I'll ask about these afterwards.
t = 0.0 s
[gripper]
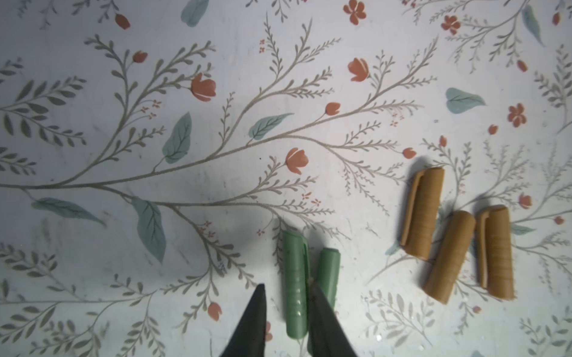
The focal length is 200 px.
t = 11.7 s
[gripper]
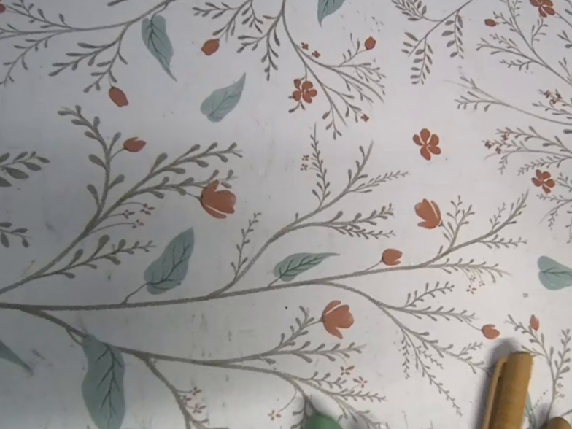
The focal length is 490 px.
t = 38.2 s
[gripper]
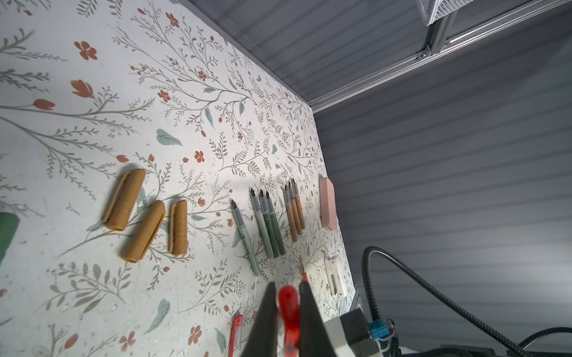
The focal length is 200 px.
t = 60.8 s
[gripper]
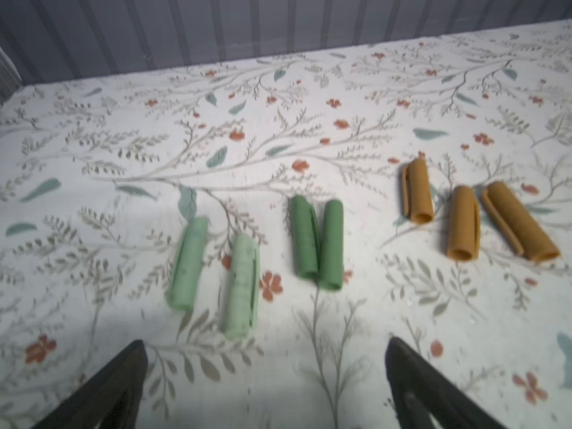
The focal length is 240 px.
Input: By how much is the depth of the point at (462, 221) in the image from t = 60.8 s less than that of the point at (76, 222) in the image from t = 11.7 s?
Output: 2.2 inches
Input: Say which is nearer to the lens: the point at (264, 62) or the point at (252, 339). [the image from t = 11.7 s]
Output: the point at (252, 339)
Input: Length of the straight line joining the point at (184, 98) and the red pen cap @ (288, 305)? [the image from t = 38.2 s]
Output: 11.3 inches
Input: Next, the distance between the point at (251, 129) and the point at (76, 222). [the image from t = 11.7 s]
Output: 3.4 inches
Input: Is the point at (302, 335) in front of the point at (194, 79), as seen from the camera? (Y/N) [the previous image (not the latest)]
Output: Y
